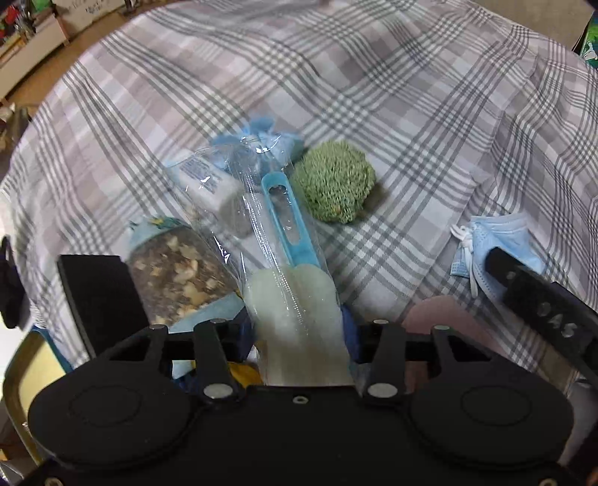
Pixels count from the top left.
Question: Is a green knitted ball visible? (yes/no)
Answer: Yes

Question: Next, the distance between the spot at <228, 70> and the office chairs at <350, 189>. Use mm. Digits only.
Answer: Office chairs not visible

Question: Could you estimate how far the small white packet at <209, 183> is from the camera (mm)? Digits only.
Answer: 180

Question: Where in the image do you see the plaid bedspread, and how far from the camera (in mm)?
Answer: <374, 86>, 274 millimetres

